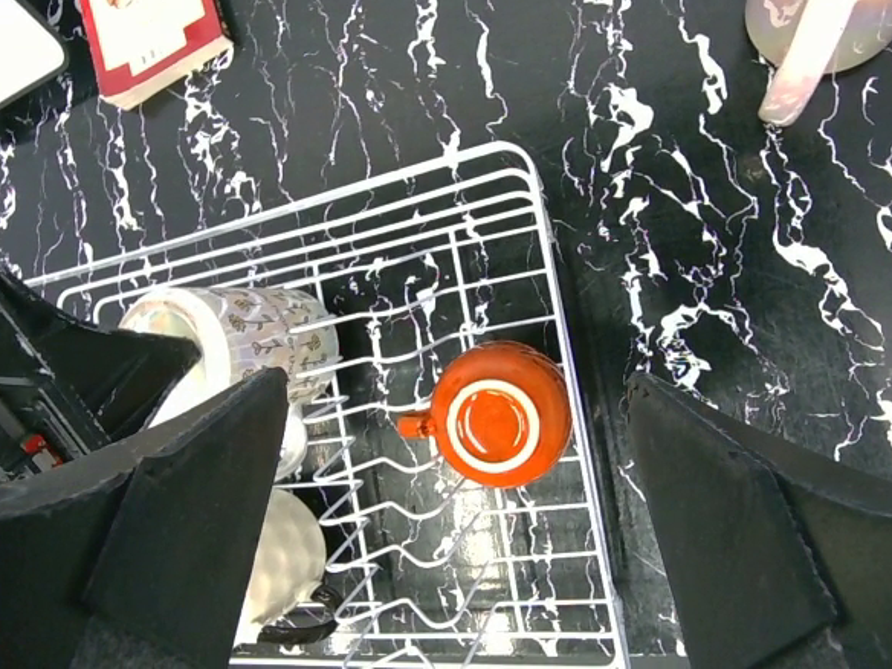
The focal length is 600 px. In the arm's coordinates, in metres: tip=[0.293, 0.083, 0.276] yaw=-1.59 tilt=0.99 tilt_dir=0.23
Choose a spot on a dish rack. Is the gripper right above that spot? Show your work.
Dish rack: at (428, 255)
Spot straight below the gripper: (601, 364)
Offset right in the image ≈ -0.123 m
Offset up in the image ≈ 0.080 m
Image right, in the arm's axes = (cos(yaw), sin(yaw)) = (cos(-1.59), sin(-1.59)) = (-0.019, -1.000)
Image up, in the arm's axes = (-sin(yaw), cos(yaw)) = (1.000, -0.019)
Move = offset right × image right + offset up × image up = -0.123 × (-0.019, -1.000) + 0.080 × (1.000, -0.019) = (0.082, 0.121) m
Target = tip + move = (0.293, 0.083) + (0.082, 0.121) = (0.375, 0.204) m
Distance to move = √(0.082² + 0.121²) = 0.146 m
Lined up (within 0.02 m)? 0.146 ≥ 0.02, so no
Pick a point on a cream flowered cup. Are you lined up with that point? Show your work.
Cream flowered cup: at (248, 332)
Spot straight below the gripper: (601, 364)
Offset right in the image ≈ -0.190 m
Offset up in the image ≈ 0.021 m
Image right, in the arm's axes = (cos(yaw), sin(yaw)) = (cos(-1.59), sin(-1.59)) = (-0.019, -1.000)
Image up, in the arm's axes = (-sin(yaw), cos(yaw)) = (1.000, -0.019)
Move = offset right × image right + offset up × image up = -0.190 × (-0.019, -1.000) + 0.021 × (1.000, -0.019) = (0.025, 0.190) m
Target = tip + move = (0.293, 0.083) + (0.025, 0.190) = (0.318, 0.273) m
Distance to move = √(0.025² + 0.190²) = 0.192 m
Lined up (within 0.02 m)? 0.192 ≥ 0.02, so no
